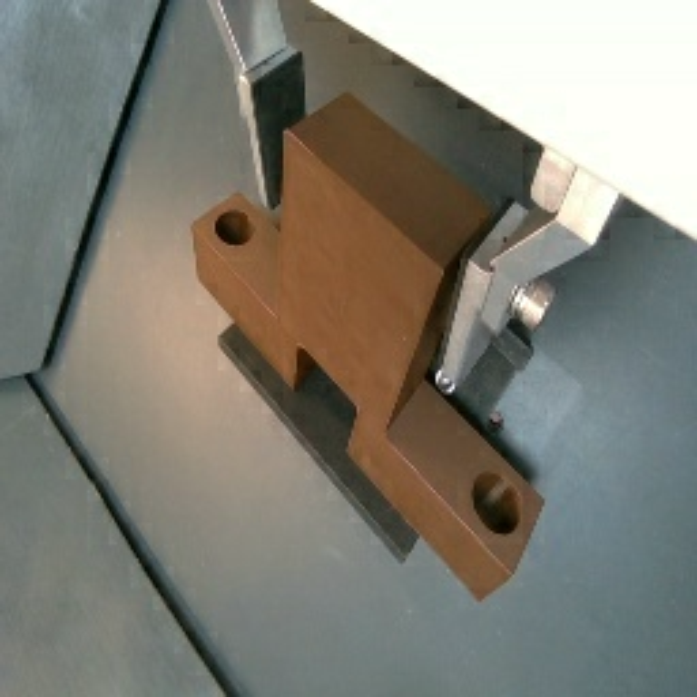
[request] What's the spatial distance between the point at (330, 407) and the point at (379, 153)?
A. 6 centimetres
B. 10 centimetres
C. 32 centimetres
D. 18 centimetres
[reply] B. 10 centimetres
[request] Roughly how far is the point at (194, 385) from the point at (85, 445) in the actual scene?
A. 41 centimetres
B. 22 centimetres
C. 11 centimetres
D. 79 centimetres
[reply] C. 11 centimetres
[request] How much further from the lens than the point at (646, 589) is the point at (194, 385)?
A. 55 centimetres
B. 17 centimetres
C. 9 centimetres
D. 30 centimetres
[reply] C. 9 centimetres
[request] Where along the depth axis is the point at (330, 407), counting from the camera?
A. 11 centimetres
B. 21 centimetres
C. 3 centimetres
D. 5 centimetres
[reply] B. 21 centimetres
